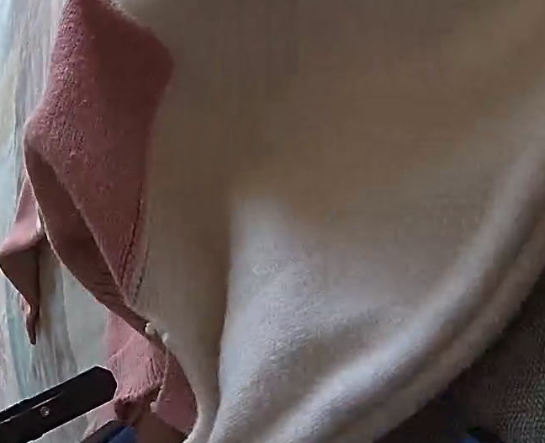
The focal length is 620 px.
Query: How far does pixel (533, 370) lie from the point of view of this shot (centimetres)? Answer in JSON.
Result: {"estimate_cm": 13.6}
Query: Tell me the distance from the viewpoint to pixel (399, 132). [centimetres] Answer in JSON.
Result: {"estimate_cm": 15.1}
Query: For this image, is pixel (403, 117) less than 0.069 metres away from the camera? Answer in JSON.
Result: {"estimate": false}
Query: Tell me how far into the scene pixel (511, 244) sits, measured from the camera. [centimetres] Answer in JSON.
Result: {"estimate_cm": 12.8}
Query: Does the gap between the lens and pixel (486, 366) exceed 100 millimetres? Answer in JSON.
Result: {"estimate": true}
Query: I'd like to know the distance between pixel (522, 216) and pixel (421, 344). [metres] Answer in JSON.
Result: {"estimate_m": 0.037}
